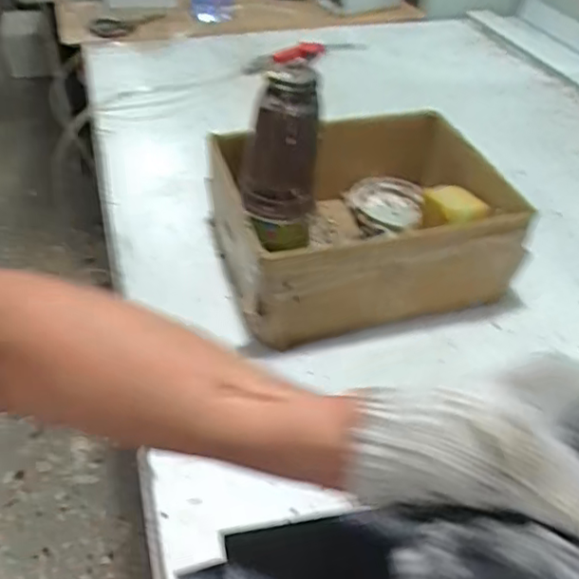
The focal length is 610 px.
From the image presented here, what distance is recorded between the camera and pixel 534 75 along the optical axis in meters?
1.222

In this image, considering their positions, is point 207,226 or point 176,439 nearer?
point 176,439

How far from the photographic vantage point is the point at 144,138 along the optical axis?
1008mm

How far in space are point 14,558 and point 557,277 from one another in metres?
1.241

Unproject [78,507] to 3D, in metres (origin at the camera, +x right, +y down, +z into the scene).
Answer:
(-0.481, 0.496, 1.383)

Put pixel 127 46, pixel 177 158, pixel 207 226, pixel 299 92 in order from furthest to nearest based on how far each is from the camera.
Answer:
pixel 127 46 → pixel 177 158 → pixel 207 226 → pixel 299 92

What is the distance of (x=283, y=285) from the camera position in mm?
598

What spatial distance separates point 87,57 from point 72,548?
106.6 cm

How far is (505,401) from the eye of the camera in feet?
0.742

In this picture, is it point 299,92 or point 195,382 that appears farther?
point 299,92

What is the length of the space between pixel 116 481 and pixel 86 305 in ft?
4.137

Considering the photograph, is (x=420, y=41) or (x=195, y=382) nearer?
(x=195, y=382)

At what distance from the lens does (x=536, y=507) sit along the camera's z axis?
0.204 meters

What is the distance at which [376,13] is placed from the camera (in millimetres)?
1455

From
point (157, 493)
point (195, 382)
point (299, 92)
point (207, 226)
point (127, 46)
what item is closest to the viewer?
point (195, 382)

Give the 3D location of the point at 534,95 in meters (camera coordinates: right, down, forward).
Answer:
(0.481, -0.380, 1.189)

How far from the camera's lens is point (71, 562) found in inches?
51.72

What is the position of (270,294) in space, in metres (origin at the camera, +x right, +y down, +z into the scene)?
(-0.019, 0.005, 0.603)

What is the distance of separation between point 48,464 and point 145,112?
914 millimetres

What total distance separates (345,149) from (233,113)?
42.4 centimetres

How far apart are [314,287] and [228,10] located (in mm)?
954

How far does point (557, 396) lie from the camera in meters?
0.223

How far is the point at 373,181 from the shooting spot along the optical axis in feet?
2.718
